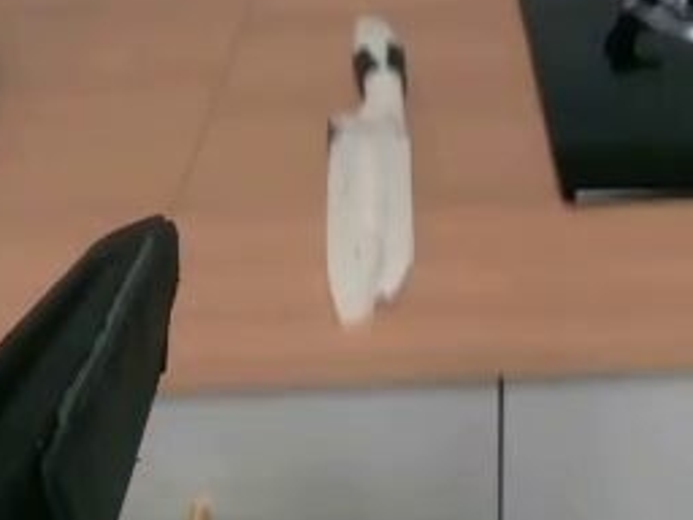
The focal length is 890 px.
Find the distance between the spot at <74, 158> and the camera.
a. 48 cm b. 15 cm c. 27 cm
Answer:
a
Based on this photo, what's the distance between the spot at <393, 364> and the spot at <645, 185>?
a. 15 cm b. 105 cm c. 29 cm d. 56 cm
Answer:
a
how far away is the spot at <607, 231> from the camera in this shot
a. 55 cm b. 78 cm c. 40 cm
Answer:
c
